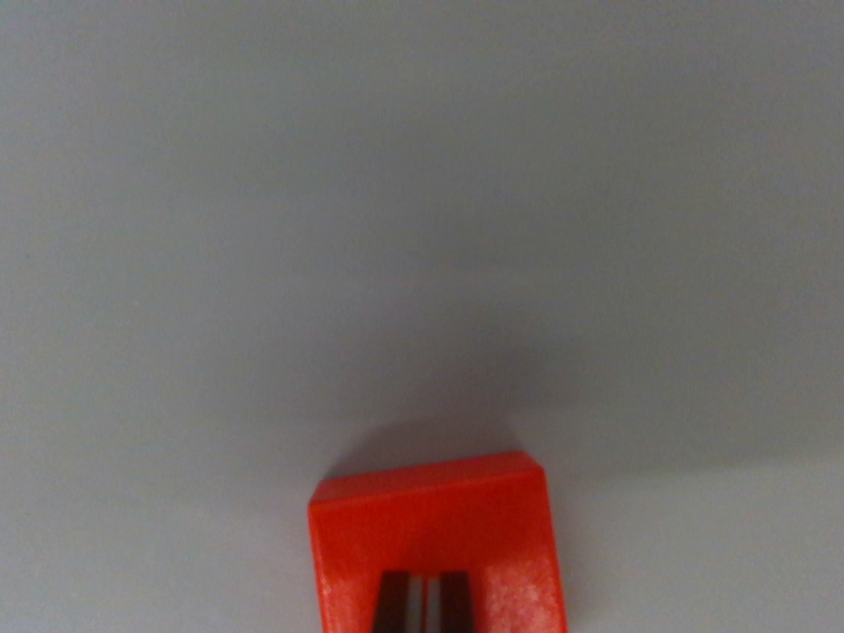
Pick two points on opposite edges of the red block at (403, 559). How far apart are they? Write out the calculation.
Actual size ≈ 4.5 cm
Opposite edges: (315, 571), (554, 539)
Apparent size = √((554 - 315)² + (571 - 539)²) = 241 px
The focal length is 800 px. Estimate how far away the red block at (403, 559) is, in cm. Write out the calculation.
Distance from the camera = focal length × actual size / apparent size = 800 × 4.5 / 241 = 14.9 cm
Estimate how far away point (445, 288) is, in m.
0.168
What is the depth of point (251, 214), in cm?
16.5
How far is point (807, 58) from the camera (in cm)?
17.2
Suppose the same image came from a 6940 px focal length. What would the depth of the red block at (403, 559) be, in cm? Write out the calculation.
Distance from the camera = focal length × actual size / apparent size = 6940 × 4.5 / 241 = 129.6 cm
